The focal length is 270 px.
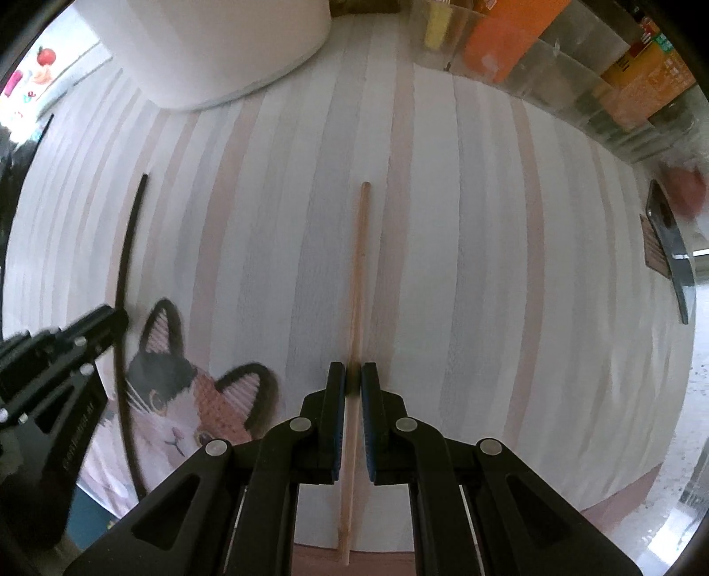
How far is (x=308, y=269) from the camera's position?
119 mm

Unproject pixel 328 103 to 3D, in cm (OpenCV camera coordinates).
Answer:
(-1.6, -11.1, 12.0)

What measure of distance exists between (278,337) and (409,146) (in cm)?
11.4

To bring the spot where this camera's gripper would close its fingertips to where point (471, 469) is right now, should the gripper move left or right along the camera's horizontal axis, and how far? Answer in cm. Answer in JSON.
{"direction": "right", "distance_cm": 3.0}

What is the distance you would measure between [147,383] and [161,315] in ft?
0.14

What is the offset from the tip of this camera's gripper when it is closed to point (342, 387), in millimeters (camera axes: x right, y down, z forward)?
(-6, -4, -30)

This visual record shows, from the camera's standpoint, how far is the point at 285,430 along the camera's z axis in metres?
0.07

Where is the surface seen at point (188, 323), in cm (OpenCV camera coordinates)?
(-8.5, 1.0, 11.9)

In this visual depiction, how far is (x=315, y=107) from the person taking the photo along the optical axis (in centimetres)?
12.0

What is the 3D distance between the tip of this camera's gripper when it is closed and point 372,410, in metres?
0.05

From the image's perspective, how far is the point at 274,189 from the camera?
4.71 inches

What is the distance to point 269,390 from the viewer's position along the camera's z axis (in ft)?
0.39

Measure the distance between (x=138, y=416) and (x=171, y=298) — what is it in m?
0.08

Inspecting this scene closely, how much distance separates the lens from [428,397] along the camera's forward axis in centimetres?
11.7

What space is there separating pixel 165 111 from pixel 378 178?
6.64 inches

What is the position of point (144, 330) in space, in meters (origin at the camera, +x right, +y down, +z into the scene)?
(-0.121, 0.016, 0.119)

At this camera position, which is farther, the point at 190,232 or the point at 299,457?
the point at 190,232

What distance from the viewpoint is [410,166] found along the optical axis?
0.12 meters

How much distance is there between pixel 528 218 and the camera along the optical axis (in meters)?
0.12

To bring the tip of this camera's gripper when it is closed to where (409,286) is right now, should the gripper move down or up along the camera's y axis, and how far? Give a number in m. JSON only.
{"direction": "up", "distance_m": 0.044}

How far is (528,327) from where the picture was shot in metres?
0.12

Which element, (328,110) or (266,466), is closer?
(266,466)

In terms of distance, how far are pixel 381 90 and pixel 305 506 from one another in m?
0.24

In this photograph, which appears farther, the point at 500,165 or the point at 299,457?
the point at 500,165

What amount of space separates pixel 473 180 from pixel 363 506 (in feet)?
0.59
